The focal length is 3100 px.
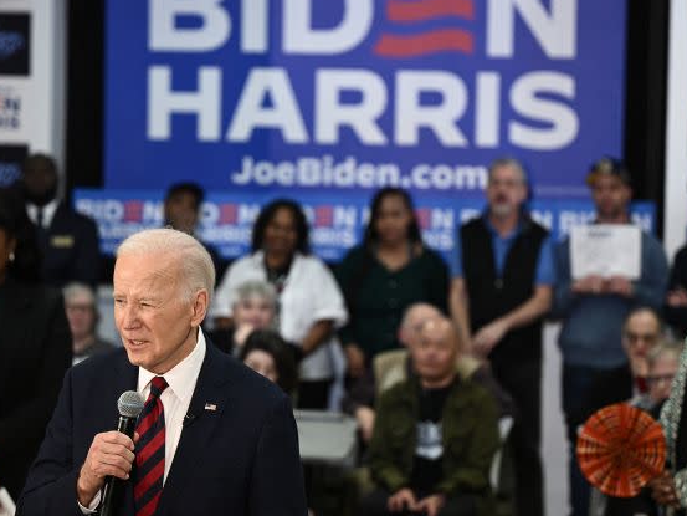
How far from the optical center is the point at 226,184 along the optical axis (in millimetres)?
16007

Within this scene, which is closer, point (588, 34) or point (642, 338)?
point (642, 338)

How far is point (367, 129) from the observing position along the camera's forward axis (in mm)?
15928

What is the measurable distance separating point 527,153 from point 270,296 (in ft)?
10.4

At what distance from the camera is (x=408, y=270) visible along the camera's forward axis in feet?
45.8

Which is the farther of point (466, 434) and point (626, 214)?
point (626, 214)

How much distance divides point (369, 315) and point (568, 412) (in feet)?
3.27

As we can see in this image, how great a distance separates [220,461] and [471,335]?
9.29m

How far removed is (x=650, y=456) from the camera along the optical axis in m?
8.53

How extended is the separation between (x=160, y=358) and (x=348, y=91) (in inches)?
434

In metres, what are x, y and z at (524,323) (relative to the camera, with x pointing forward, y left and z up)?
(14.04, -0.82, -0.30)

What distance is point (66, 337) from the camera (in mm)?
8133

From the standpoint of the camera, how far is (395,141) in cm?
1591

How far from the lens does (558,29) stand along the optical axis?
620 inches

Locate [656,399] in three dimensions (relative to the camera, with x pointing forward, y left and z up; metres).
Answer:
(11.37, -1.15, -0.52)

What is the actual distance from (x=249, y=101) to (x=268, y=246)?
2.10 metres

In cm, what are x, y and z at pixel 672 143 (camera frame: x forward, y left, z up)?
(1554, -165, 57)

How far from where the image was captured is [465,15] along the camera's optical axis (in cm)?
1584

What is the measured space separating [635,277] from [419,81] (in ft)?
7.79

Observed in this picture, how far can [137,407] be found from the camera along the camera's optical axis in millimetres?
4916

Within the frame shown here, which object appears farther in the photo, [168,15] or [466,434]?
[168,15]
